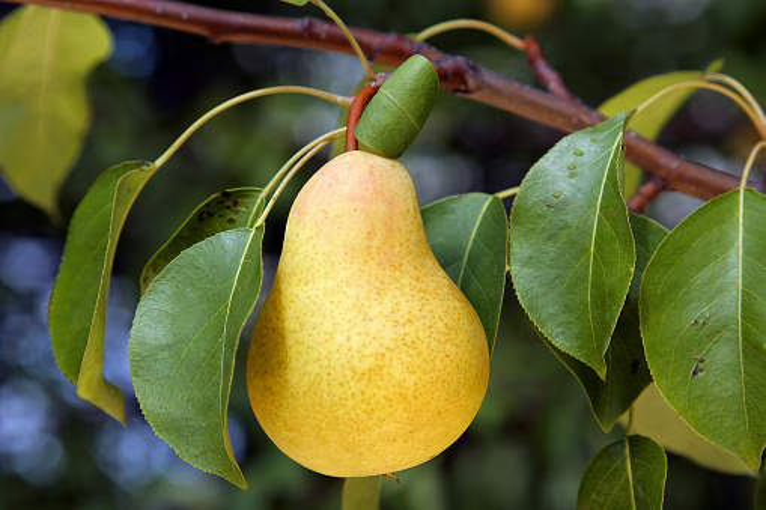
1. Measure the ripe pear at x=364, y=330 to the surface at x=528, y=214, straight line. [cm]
6.2 cm
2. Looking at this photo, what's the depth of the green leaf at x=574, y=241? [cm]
34.6 cm
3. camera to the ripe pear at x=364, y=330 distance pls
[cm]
32.6 cm
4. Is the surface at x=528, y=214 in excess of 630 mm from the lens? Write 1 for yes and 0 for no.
0
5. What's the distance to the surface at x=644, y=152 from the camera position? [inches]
17.8 in
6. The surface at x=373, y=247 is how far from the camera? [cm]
35.0 cm
